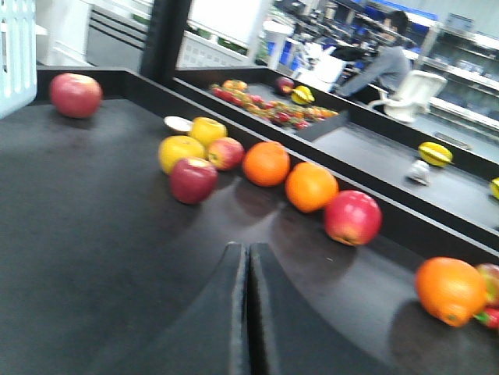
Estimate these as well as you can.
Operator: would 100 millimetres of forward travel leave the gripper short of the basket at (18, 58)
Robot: yes
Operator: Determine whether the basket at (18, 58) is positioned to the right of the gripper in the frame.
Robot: no
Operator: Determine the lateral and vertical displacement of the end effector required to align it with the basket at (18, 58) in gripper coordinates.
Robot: left by 230 millimetres, up by 40 millimetres
